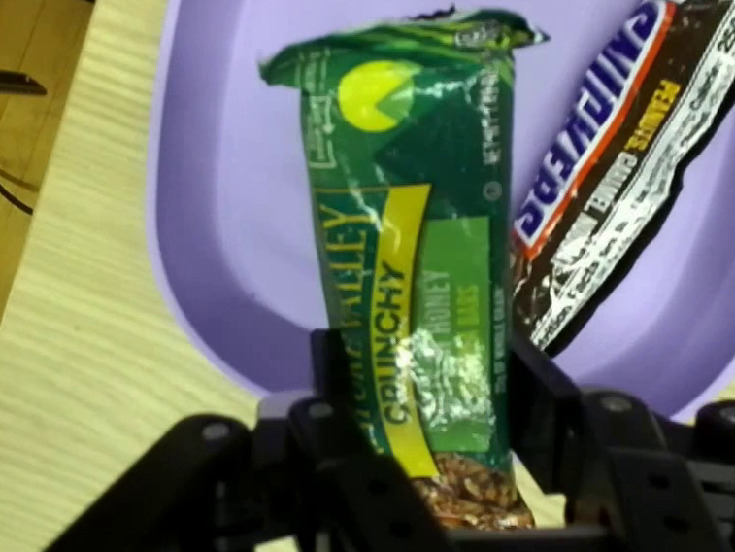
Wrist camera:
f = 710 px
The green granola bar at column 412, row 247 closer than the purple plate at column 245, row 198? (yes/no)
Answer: yes
